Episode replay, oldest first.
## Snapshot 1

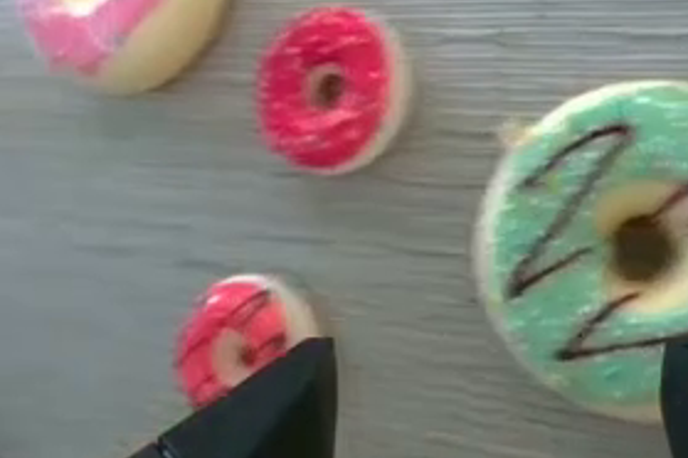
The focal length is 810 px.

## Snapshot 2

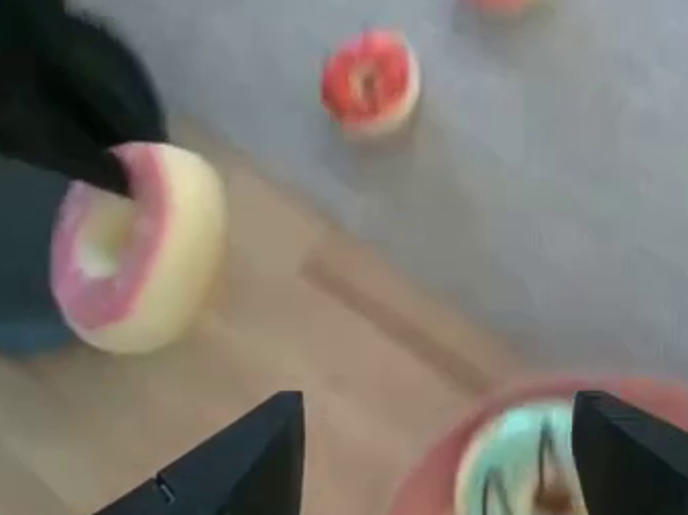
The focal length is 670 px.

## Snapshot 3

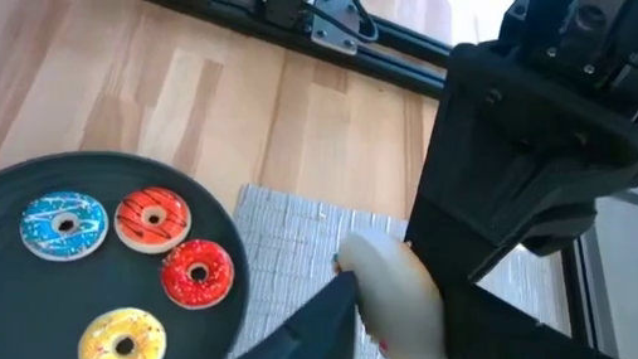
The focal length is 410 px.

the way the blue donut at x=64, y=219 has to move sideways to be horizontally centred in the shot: right.
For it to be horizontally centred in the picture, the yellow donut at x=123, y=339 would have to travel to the right.
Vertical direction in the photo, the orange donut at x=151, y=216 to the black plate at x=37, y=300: down.
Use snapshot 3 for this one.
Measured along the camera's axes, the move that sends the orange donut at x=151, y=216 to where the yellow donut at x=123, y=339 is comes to 0.5 centimeters to the left, 8.3 centimeters down and 2.6 centimeters back.
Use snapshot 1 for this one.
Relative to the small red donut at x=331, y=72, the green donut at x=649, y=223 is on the right in the image.
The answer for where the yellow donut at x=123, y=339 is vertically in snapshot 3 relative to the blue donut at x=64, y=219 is down.
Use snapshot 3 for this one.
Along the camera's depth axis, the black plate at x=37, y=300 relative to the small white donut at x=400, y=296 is farther.
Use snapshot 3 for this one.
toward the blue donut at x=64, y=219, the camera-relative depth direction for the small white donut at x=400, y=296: farther
